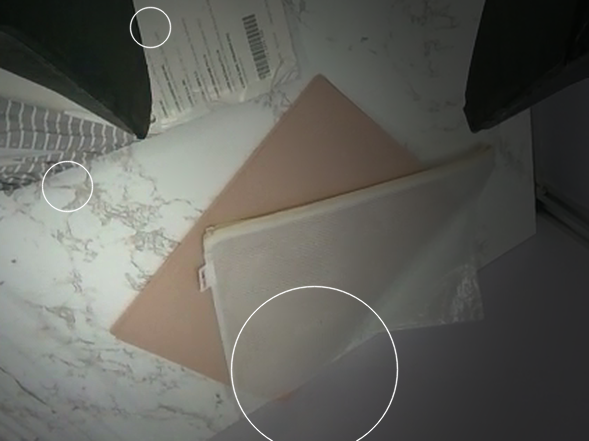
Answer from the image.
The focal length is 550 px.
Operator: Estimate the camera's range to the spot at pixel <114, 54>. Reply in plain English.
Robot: Estimated at 4.7 inches.
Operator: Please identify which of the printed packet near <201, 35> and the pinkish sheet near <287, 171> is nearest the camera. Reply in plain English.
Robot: The printed packet is the nearer one.
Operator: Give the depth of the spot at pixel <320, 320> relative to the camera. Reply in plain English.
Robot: Maybe 23.8 inches.
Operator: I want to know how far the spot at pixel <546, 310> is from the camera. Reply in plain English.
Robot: Close to 25.1 inches.
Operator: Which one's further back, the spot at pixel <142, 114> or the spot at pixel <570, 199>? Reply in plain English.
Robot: The spot at pixel <570, 199> is deeper.
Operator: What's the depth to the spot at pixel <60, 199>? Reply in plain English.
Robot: Around 16.8 inches.
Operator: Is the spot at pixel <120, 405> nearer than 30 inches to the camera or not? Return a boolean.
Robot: True
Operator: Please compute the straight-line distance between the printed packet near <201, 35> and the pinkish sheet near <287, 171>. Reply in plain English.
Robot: 6.0 inches
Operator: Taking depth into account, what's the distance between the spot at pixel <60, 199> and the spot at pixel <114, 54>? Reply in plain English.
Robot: Approximately 13.3 inches.
